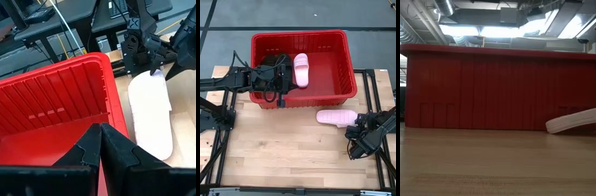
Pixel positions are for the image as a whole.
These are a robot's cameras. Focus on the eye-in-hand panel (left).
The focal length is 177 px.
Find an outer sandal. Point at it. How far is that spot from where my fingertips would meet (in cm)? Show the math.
Where the fingertips would meet: pixel (100, 130), depth ≈ 11.0 cm
Outer sandal: pixel (151, 115), depth ≈ 42.2 cm
Ahead = object depth - fingertip depth = 42.2 - 11.0 = 31.2 cm
Right of the fingertips ≈ 15.1 cm
Down from the fingertips ≈ 1.8 cm
Distance = sqrt(ahead^2 + right^2 + down^2) = sqrt(31.2^2 + 15.1^2 + 1.8^2) = 34.7 cm
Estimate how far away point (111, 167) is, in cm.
7.7
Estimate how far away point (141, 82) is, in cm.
48.2
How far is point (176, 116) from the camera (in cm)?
45.7
